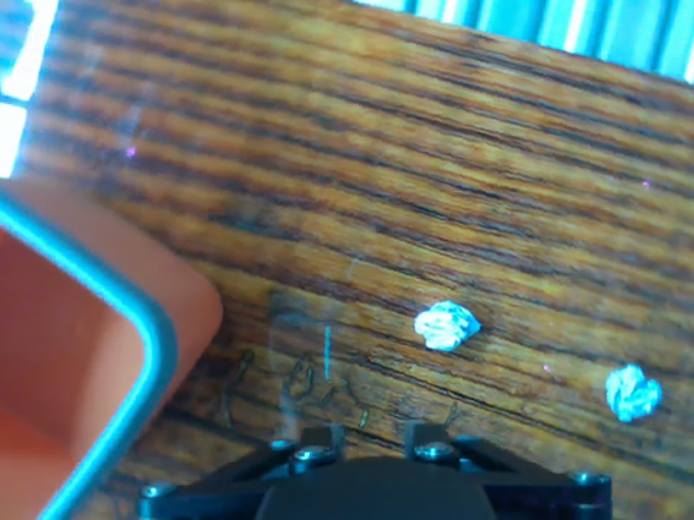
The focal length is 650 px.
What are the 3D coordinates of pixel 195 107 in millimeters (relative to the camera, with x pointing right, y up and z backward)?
(-84, 85, -368)

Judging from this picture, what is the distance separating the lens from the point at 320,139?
0.368 meters

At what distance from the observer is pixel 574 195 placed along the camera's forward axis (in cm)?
36.6

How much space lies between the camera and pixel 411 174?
36.7cm

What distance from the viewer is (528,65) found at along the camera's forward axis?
0.363 meters

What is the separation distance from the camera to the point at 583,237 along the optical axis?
14.45 inches

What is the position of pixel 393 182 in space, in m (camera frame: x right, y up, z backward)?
(0.027, 0.044, -0.368)

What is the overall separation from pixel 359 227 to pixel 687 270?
0.191m

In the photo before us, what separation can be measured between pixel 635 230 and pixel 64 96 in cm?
32.8

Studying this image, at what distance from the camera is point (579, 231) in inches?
14.45

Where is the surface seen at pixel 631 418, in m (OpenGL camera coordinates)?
(0.165, -0.092, -0.372)

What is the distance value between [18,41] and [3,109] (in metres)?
0.038

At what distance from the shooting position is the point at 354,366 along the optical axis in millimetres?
374

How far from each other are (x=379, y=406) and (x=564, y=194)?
16.1 centimetres

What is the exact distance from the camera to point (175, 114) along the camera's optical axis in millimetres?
369

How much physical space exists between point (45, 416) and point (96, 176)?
13.7 centimetres

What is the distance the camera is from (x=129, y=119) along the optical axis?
1.213 ft

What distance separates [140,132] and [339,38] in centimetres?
12.2
